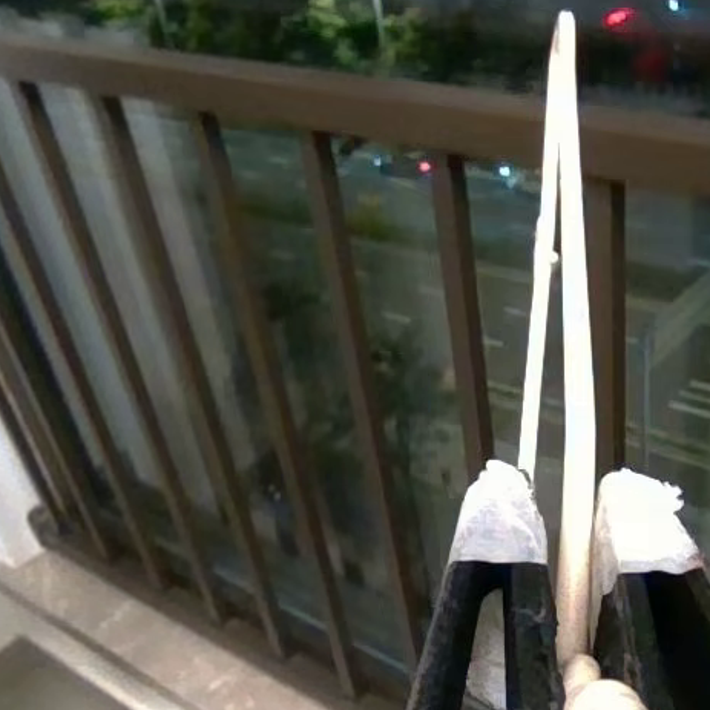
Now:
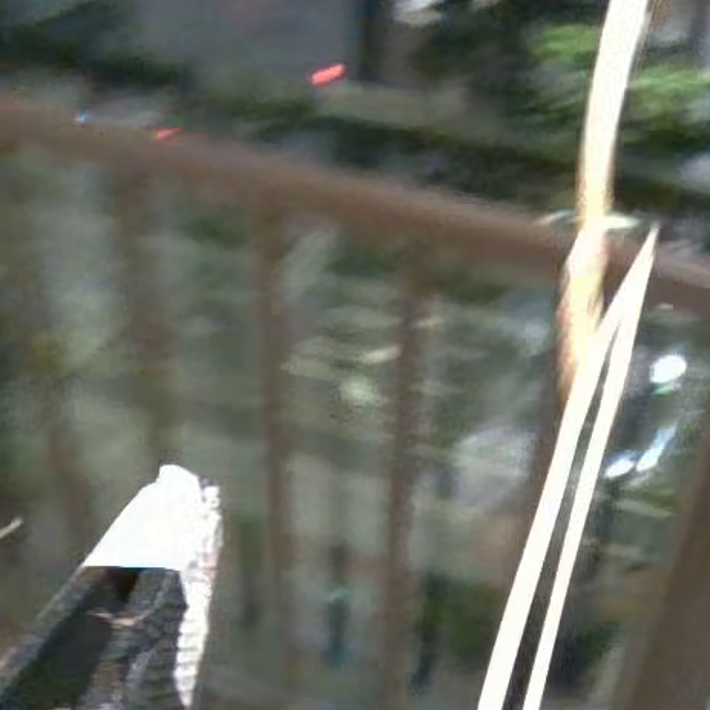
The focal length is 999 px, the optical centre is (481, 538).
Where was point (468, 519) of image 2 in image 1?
out of view
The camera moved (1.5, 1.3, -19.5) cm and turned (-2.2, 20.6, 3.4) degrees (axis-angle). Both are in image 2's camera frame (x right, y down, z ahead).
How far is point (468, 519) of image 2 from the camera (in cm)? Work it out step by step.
Match in image 1: out of view, so can't triangulate
Estimated depth ≈ 99.4 cm
